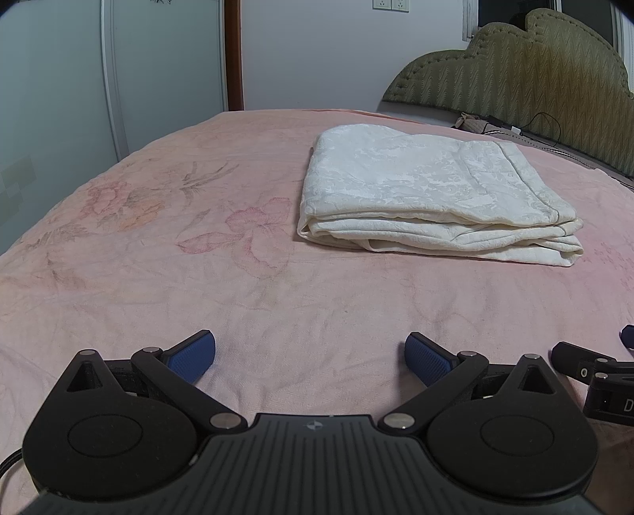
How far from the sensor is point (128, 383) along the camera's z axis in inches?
3.09

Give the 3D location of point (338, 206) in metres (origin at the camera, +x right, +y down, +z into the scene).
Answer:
(0.016, -0.040, 0.192)

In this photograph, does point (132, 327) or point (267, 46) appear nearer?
point (132, 327)

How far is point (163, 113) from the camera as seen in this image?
36.57 inches

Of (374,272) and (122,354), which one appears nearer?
(122,354)

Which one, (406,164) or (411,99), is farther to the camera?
(411,99)

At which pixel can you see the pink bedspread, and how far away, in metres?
(167,246), 0.201 metres

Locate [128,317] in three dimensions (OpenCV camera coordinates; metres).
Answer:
(-0.109, 0.029, 0.145)

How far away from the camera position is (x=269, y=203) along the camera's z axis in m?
0.25

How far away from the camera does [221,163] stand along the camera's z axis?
1.091 feet

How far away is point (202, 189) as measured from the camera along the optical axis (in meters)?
0.28

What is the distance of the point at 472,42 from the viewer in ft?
3.22

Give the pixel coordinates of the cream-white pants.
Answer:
(428, 194)

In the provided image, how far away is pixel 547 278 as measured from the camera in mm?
186

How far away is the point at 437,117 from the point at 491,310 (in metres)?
1.49

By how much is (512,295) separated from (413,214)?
9.2 cm

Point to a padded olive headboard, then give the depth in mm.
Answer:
(515, 67), 967 mm

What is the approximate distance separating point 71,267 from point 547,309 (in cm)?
35.9

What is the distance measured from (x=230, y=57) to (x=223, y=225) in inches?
61.37

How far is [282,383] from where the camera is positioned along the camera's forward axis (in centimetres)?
12.5
